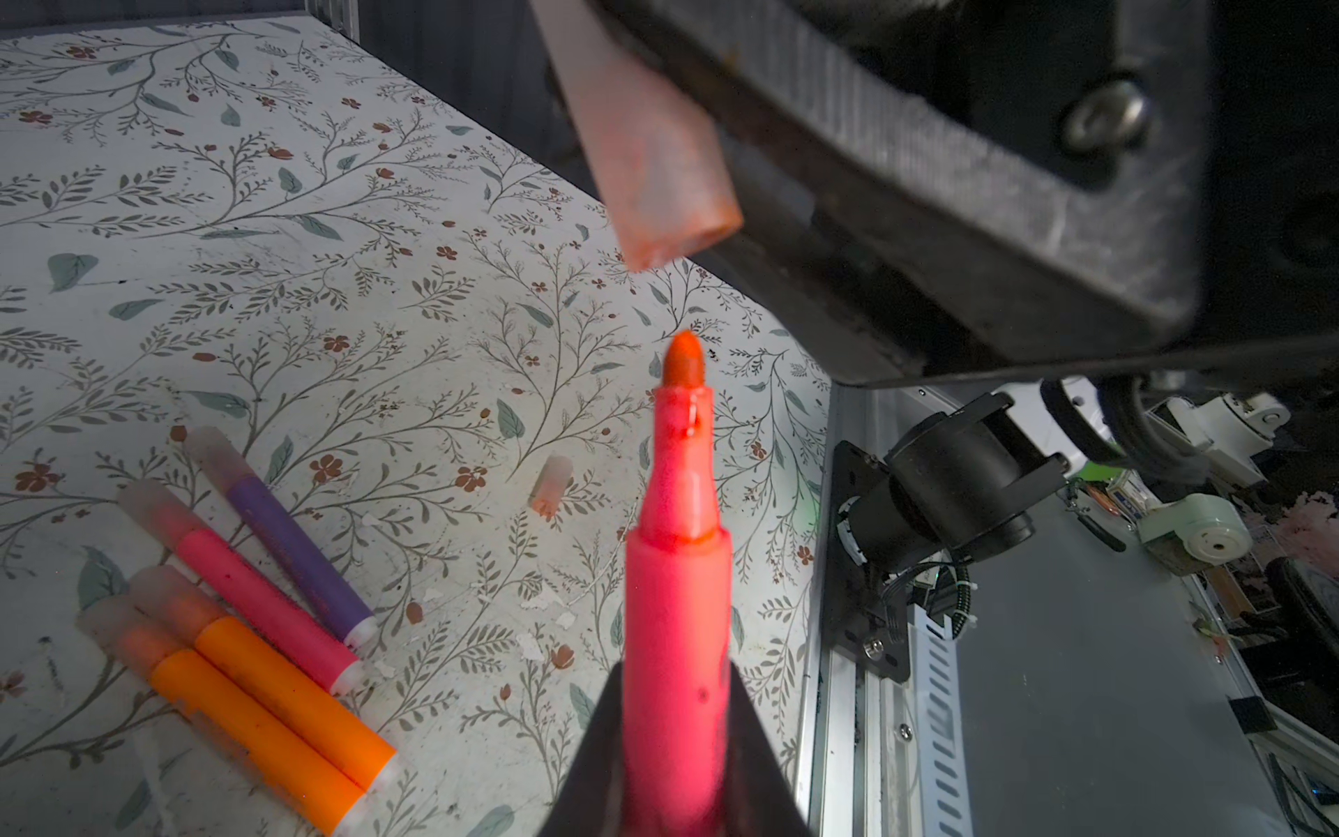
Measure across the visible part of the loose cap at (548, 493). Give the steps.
True size ≈ 4.0 cm
Edge pixels: (539, 514), (565, 456)
Apparent size = √((565 − 539)² + (514 − 456)²) = 64 px
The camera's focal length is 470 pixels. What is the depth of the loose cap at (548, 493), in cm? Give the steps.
Distance = focal length × true size ÷ apparent size = 470 × 4.0 ÷ 64 = 29.4 cm
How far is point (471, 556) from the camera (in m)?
0.27
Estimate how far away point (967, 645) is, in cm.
38.7
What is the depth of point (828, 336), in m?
0.08
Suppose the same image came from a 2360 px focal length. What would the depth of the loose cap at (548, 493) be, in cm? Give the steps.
Distance = focal length × true size ÷ apparent size = 2360 × 4.0 ÷ 64 = 147.5 cm
